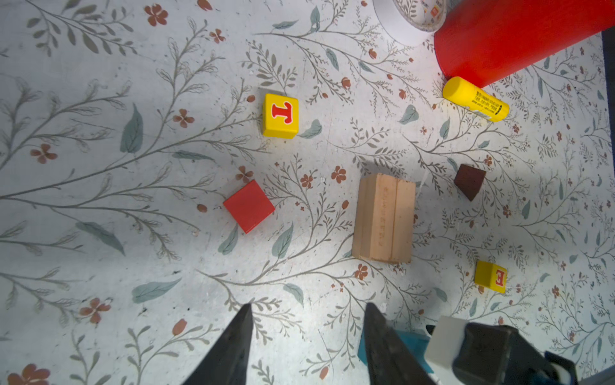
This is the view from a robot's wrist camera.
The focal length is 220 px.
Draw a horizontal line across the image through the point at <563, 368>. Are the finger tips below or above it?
Above.

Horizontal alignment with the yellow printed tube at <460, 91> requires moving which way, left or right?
Right.

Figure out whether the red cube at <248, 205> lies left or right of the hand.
Left.

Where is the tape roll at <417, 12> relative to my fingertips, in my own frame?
Right 14.7 cm, then up 15.7 cm, then forward 28.6 cm.

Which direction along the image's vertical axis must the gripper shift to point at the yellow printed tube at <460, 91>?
Up.

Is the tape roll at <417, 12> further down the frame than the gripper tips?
No.

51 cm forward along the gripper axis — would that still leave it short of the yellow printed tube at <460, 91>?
No.

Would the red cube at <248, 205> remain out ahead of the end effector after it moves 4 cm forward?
Yes.

